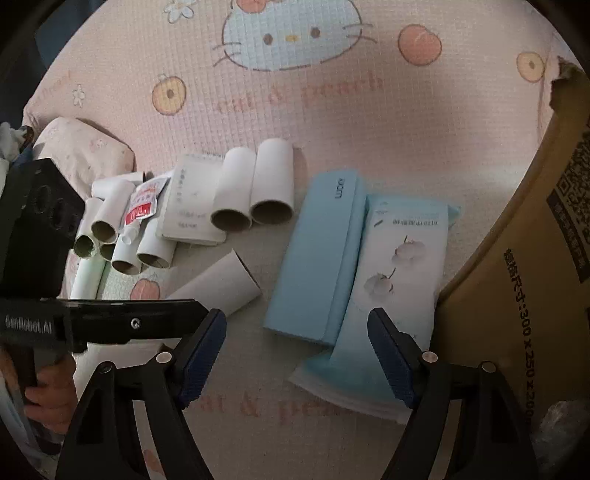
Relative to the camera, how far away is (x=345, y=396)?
12.5cm

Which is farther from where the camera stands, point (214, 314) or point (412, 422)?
point (214, 314)

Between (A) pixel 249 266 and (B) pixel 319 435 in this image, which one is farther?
(A) pixel 249 266

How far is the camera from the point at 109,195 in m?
0.20

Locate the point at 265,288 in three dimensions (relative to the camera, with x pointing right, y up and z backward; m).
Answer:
(-0.024, -0.032, -0.190)

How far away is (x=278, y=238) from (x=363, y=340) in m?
0.12

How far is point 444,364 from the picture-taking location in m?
0.06

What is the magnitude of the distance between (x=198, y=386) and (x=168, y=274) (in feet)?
0.55

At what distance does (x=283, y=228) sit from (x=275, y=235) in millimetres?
11

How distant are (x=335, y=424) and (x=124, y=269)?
0.25 metres

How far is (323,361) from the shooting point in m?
0.14

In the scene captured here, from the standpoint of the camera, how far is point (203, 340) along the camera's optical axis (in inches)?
3.15

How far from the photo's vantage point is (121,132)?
0.19 m

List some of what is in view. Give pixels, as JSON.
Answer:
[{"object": "loose white paper tube", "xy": [218, 287]}, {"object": "red-and-white sachet", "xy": [143, 203]}, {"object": "light blue box", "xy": [316, 258]}, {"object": "cardboard carton", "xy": [516, 258]}, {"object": "flat white box", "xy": [191, 199]}, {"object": "wet-wipe pack", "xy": [390, 280]}]

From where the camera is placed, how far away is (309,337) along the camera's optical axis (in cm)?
13.9

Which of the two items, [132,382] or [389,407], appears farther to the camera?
[389,407]

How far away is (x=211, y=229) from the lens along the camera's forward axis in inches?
8.41

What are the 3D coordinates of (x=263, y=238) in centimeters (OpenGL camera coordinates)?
(-2.9, 1.2, -21.7)
